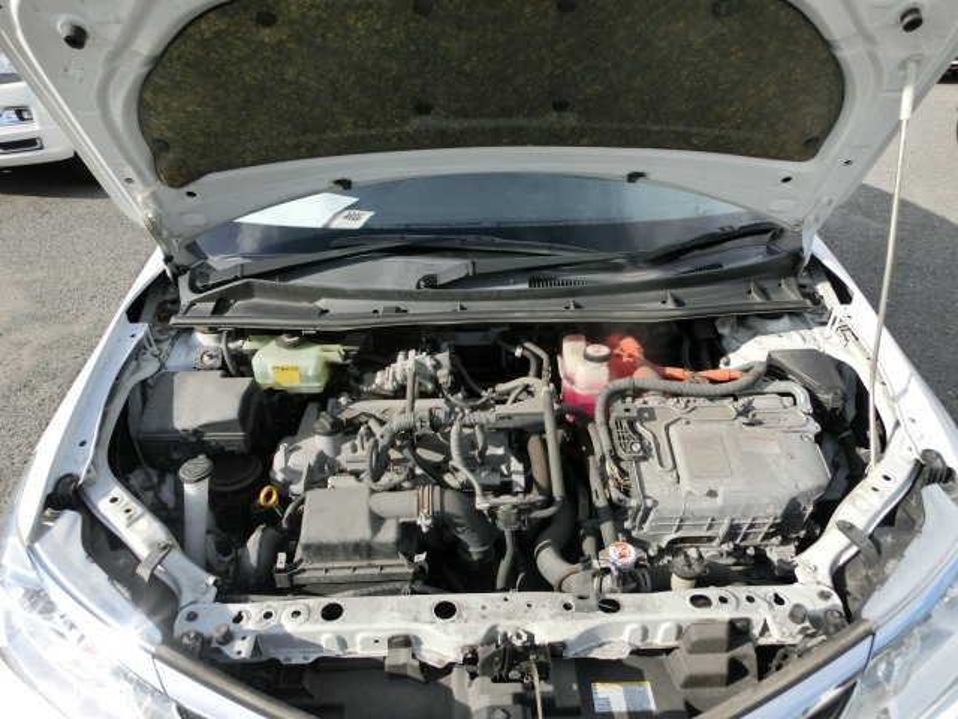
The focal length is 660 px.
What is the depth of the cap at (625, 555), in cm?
92.0
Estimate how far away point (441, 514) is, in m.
0.995
